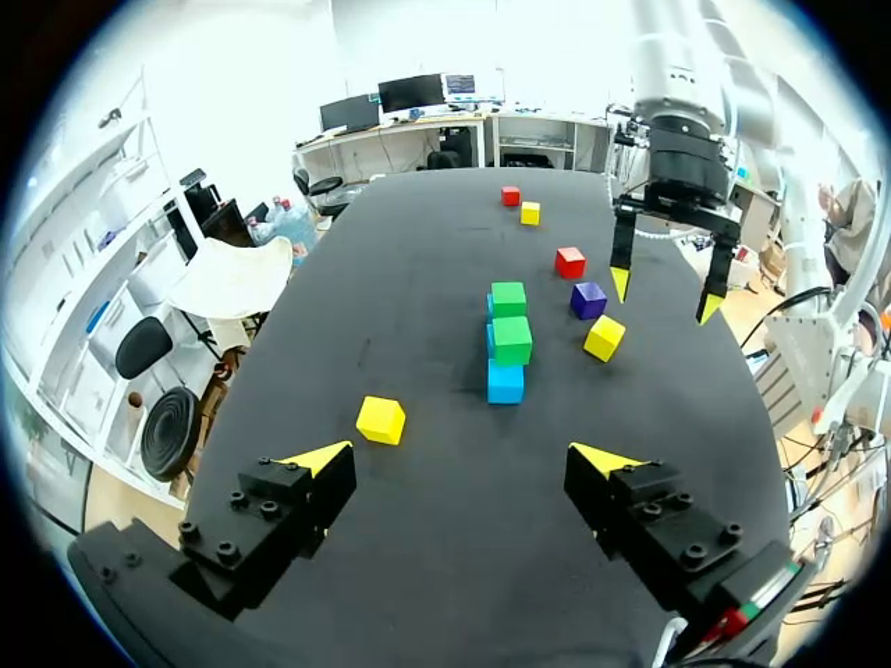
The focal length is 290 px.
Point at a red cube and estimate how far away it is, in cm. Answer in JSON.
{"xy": [571, 260], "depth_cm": 35.1}
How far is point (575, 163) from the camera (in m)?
2.395
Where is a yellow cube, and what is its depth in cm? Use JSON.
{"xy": [604, 337], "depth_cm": 26.6}
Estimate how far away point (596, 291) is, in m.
0.308
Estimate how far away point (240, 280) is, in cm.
102.9
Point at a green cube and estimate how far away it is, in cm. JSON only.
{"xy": [511, 337], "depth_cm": 23.8}
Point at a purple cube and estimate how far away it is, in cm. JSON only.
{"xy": [589, 299], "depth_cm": 30.0}
